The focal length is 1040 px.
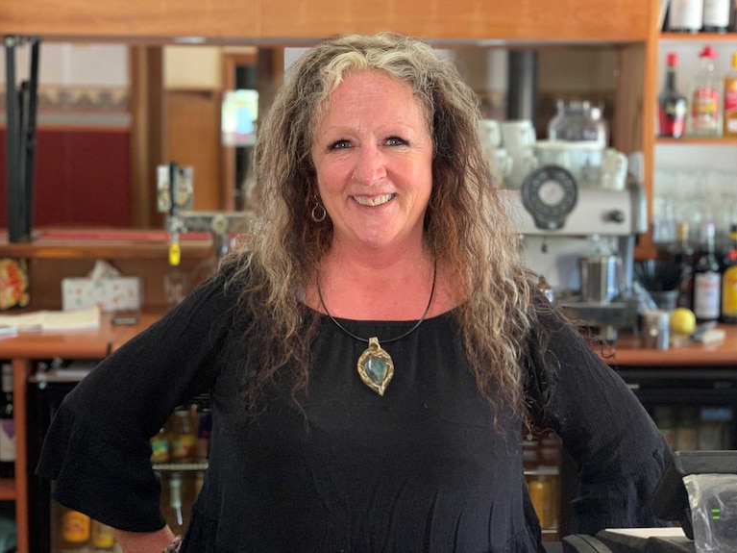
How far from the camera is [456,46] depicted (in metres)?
3.88

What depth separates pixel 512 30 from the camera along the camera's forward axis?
352cm

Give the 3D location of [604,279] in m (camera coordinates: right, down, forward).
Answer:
(0.74, 0.01, 3.25)

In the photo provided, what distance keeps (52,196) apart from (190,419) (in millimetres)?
3817

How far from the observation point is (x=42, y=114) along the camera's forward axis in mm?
6612

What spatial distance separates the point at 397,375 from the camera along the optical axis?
1501mm

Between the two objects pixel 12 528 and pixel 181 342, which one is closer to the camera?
pixel 181 342

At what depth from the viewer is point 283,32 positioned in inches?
139

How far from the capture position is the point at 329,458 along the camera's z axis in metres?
1.45

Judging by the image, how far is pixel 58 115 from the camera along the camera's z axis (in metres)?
6.62

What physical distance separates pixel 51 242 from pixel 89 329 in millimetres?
543

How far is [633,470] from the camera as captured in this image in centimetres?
155

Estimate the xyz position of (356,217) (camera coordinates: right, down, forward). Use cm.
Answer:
(-2, -9, 152)

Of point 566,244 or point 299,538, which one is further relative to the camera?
point 566,244

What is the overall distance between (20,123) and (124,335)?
3.07ft

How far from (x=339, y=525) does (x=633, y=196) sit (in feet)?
6.84

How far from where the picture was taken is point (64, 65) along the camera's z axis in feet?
21.7

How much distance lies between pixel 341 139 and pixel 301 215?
0.19 metres

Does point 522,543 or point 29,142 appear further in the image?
point 29,142

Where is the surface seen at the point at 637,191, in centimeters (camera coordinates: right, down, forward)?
(84, -26, 326)

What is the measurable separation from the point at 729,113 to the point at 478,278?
2.46 metres
